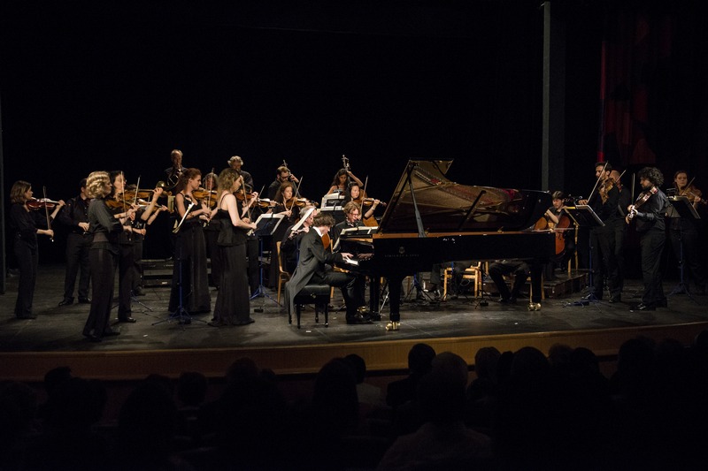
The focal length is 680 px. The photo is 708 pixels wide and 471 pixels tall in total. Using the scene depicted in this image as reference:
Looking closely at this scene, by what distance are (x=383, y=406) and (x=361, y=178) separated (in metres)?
9.86

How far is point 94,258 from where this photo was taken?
21.8 feet

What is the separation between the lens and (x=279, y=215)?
324 inches

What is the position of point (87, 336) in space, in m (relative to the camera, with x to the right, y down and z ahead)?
(-2.63, 0.99, 6.67)

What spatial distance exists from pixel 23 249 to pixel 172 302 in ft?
6.04

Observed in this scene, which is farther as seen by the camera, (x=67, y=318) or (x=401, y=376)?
(x=67, y=318)

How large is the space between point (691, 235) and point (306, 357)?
22.5 ft

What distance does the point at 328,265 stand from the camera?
784 centimetres

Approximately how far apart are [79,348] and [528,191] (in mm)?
5201

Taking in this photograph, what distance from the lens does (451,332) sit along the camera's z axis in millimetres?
7074

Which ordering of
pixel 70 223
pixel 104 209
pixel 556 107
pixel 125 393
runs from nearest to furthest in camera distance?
pixel 125 393 < pixel 104 209 < pixel 70 223 < pixel 556 107

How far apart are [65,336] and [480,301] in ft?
16.6

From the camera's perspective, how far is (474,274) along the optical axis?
942 cm

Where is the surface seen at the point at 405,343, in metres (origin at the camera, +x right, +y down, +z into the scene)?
(0.45, 0.94, 5.92)

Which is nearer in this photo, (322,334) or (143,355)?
(143,355)

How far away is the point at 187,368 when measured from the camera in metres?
5.60

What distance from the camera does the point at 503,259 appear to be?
765cm

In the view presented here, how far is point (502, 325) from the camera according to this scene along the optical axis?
747cm

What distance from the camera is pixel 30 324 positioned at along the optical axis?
7.42 meters

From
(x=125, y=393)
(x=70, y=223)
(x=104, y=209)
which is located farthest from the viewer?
(x=70, y=223)

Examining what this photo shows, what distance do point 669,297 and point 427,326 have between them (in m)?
4.12

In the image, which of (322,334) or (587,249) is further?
(587,249)

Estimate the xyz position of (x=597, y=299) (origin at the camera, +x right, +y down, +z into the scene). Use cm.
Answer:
(328, 86, 909)
